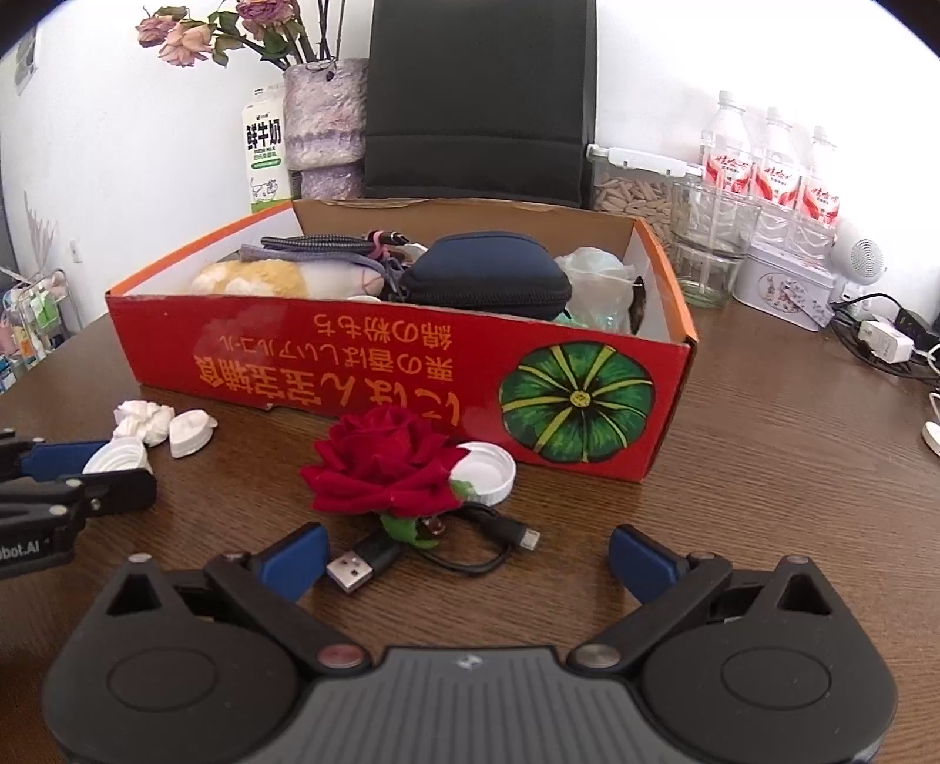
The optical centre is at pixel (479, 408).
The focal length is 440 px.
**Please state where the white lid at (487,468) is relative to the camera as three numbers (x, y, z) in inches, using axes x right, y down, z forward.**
(0.3, 0.7, 7.0)

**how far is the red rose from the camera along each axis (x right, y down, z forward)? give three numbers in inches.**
(-1.1, 0.5, 5.8)

